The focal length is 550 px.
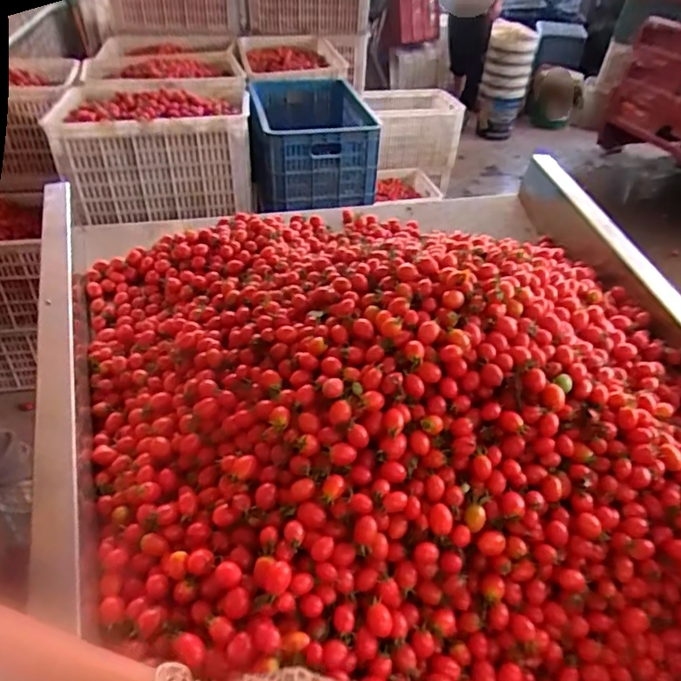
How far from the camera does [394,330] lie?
0.675m

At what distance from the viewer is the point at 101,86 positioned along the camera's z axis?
165.1cm

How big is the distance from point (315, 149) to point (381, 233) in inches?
18.19

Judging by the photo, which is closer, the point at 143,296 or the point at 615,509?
the point at 615,509

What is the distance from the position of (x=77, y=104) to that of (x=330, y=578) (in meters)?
1.512

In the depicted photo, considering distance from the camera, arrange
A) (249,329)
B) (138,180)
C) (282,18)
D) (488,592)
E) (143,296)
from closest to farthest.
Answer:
(488,592)
(249,329)
(143,296)
(138,180)
(282,18)

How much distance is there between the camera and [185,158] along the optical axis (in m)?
1.495

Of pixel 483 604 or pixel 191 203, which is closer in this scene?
pixel 483 604

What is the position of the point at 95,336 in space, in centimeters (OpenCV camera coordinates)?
(-41.5, -0.7, 93.3)

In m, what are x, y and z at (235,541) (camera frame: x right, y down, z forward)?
(-0.114, 0.219, 0.602)

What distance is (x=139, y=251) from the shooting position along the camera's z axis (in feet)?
3.516

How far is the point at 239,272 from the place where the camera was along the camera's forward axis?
98.2cm

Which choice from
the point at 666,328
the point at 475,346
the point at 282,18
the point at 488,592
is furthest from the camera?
the point at 282,18

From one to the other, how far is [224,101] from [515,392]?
1.309m

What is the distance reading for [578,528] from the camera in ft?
2.054

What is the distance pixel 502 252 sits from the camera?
2.770 feet

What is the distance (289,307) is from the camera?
792 millimetres

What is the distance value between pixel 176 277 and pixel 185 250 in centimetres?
7.3

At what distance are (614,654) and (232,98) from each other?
1596mm

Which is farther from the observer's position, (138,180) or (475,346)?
(138,180)

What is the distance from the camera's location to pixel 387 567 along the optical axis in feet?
1.951

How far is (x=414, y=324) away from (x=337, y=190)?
1.026 metres

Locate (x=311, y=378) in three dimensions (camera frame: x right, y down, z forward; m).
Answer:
(-0.036, 0.047, 0.683)
